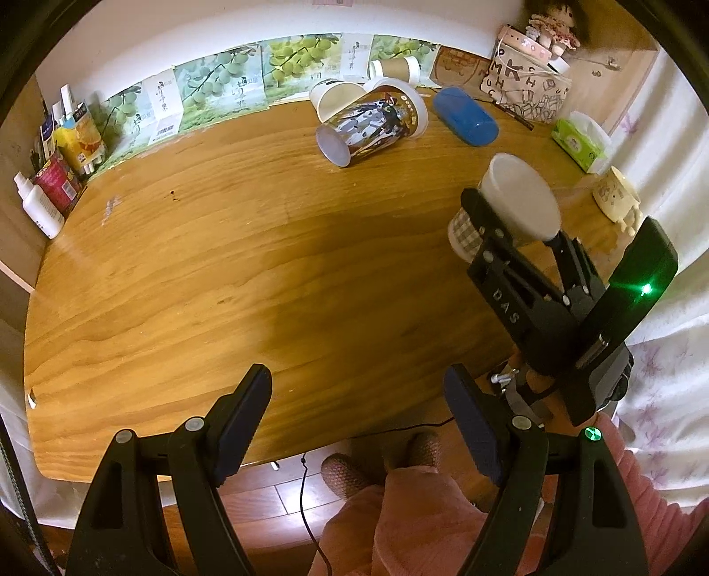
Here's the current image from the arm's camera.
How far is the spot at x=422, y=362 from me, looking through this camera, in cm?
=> 20.1cm
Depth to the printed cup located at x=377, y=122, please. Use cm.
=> 23.9cm
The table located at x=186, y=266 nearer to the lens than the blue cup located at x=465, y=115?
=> yes
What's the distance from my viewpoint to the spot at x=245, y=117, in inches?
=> 12.6in
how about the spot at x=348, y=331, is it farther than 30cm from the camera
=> no
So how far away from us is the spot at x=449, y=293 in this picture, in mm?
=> 228mm
